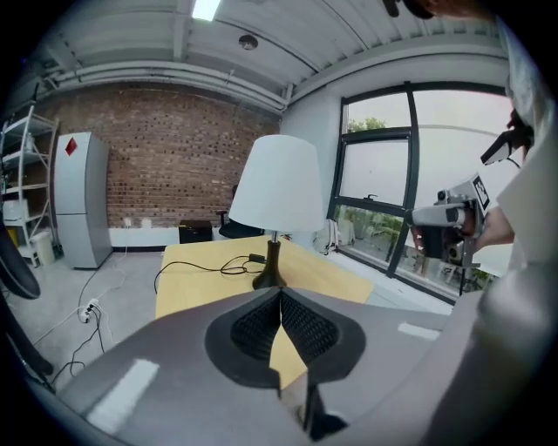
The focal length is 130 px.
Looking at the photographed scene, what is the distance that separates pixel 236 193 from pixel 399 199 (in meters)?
1.536

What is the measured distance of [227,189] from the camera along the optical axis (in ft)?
6.472

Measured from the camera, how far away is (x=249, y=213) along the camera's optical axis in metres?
0.212

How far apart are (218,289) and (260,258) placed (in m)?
0.190

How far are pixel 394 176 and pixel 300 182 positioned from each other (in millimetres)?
1505

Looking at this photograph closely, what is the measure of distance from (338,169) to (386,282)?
4.651 feet

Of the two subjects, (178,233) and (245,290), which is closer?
(245,290)

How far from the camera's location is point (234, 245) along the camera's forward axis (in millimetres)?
602

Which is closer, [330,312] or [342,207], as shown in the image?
[330,312]

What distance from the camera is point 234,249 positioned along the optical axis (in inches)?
21.92

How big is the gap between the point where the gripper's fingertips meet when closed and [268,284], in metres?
0.243

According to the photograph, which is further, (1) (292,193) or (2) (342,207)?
(2) (342,207)

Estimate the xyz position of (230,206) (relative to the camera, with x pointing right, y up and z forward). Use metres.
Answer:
(-0.775, 0.258, 2.059)

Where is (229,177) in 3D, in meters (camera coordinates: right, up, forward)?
(-0.762, 0.702, 1.938)

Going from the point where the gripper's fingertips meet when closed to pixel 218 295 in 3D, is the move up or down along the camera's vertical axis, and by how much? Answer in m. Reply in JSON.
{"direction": "down", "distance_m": 0.130}

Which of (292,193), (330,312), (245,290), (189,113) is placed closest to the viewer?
(330,312)

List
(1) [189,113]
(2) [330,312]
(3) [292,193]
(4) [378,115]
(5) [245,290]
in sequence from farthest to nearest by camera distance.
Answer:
(1) [189,113] → (4) [378,115] → (5) [245,290] → (3) [292,193] → (2) [330,312]

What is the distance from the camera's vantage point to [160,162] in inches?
52.41

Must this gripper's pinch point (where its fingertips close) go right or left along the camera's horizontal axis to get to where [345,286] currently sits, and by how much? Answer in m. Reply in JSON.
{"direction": "right", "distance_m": 0.212}

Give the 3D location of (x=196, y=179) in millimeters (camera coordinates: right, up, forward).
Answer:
(-1179, 607, 1674)

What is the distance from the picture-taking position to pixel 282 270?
0.443m

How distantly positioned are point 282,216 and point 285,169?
0.079 meters

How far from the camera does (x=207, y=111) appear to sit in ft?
4.794

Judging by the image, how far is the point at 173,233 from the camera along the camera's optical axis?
5.362 feet

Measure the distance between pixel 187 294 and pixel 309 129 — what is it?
213.9 centimetres

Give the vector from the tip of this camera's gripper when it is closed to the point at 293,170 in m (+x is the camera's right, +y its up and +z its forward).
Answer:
(0.017, 0.139, 0.099)

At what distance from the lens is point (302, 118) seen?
1.738 m
